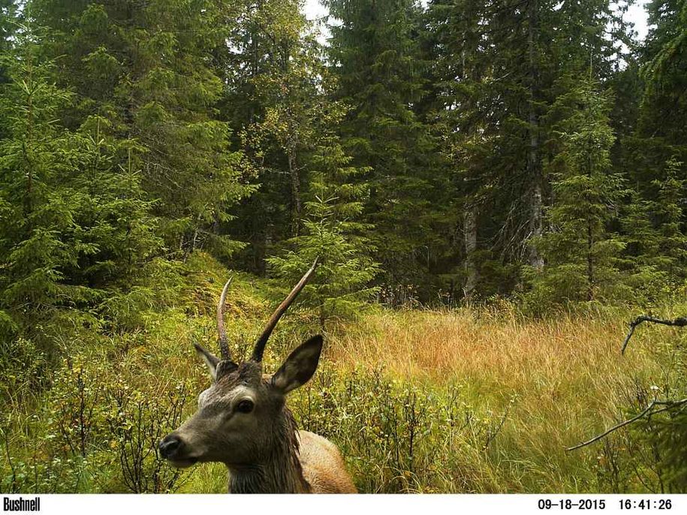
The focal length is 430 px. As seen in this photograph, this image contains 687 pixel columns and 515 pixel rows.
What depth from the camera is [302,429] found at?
3.57 metres

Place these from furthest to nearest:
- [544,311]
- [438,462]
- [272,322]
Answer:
1. [544,311]
2. [438,462]
3. [272,322]

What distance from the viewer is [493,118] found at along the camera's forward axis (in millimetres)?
12609

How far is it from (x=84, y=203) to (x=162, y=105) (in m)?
4.48

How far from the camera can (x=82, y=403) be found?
3406 mm

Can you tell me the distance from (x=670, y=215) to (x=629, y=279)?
4.12 metres

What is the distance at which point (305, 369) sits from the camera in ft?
7.28

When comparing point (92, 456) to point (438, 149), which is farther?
point (438, 149)

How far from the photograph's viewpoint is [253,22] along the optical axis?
13766 millimetres

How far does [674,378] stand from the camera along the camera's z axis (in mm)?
3746

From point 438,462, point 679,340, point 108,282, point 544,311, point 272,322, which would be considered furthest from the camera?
point 544,311

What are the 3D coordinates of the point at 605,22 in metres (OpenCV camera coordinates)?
(9.10, -8.17, 14.98)

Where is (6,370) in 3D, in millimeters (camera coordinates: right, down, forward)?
(-3318, 1112, 4246)

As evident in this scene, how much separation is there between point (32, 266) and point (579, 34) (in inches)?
531

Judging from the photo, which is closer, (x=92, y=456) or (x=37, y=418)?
(x=92, y=456)

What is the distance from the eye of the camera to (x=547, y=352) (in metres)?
4.95

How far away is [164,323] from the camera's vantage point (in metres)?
6.26

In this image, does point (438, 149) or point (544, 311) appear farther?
point (438, 149)

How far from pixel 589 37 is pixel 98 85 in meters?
12.9

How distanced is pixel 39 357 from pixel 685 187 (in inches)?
497

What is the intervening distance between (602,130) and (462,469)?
21.4ft

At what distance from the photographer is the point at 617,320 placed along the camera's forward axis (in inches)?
238

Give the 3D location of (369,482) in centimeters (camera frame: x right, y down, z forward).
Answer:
(19, 166, 319)
